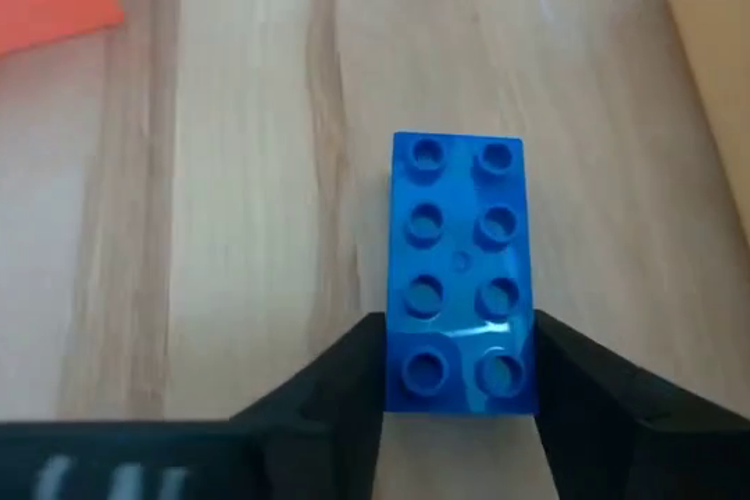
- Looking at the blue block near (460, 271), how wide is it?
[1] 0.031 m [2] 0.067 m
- 1
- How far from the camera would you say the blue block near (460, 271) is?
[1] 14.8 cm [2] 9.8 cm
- 2
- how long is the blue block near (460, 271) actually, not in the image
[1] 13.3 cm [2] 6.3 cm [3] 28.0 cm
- 2
